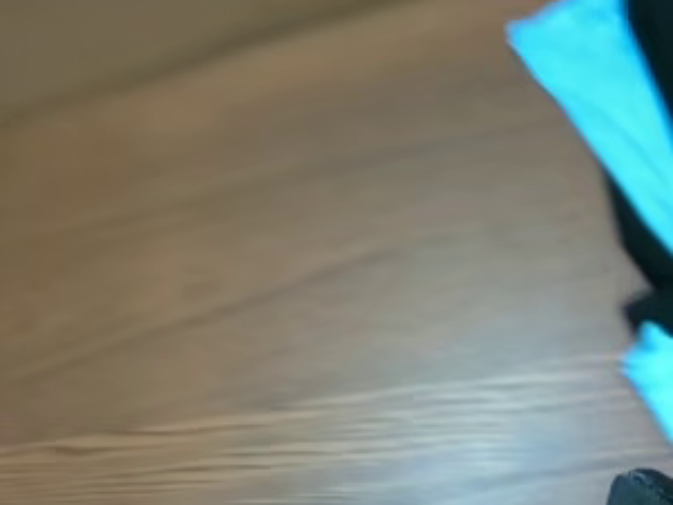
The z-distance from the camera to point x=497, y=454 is 53.6cm.
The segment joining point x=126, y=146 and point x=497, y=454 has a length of 46.6cm.
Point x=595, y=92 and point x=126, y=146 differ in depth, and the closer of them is point x=595, y=92.
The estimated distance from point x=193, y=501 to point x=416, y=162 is 34.2cm.
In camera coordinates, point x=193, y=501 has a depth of 57.5cm.
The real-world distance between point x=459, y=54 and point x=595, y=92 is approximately 12.6cm.
